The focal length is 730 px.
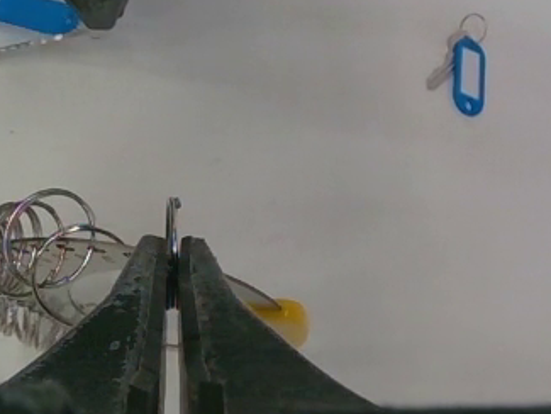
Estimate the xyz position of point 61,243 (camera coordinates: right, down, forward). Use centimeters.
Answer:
(-8.5, 1.4, 28.3)

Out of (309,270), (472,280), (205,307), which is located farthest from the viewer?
(472,280)

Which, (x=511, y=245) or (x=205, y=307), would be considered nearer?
(x=205, y=307)

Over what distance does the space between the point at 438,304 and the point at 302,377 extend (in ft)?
1.027

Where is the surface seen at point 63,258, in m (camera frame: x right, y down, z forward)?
(-0.084, 0.020, 0.282)

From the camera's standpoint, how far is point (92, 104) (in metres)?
0.308

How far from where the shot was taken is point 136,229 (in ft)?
1.001

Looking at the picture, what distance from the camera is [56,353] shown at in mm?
87

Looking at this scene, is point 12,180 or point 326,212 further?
point 326,212

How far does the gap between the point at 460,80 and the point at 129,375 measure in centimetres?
38.1

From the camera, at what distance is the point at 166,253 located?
0.432 feet

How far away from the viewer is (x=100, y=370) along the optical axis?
0.264ft

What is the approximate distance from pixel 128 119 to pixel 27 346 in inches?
4.17

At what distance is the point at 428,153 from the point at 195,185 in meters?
0.144

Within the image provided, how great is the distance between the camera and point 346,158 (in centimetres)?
37.6

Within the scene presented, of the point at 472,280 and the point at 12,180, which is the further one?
the point at 472,280

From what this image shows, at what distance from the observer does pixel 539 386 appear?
408 mm

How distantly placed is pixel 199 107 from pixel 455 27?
7.37 inches

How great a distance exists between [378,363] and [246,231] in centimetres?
9.0

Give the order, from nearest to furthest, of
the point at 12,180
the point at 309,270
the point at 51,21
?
the point at 12,180, the point at 51,21, the point at 309,270

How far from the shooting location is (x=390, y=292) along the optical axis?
1.215 feet

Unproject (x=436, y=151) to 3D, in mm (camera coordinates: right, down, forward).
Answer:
(86, -31, 410)

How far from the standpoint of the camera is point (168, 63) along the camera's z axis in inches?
13.12
